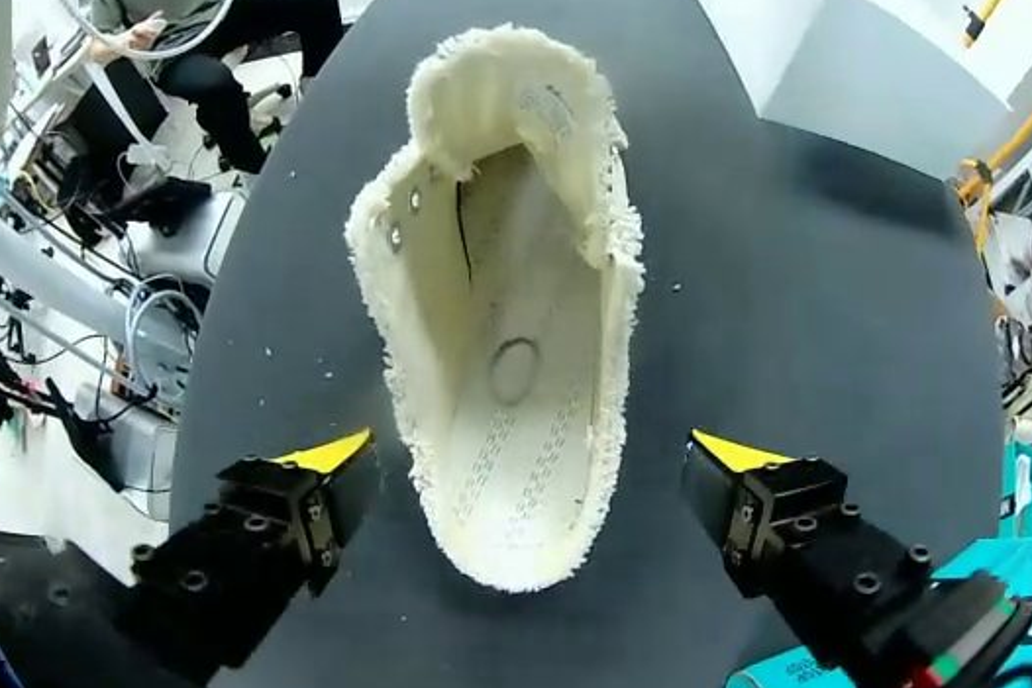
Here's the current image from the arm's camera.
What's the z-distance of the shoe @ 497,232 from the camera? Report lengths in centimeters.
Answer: about 21.3cm
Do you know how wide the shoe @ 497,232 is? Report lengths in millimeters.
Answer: about 76mm
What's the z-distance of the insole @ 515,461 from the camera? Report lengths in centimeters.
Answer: about 16.9cm
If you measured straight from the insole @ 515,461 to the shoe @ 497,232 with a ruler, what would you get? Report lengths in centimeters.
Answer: about 11.4cm
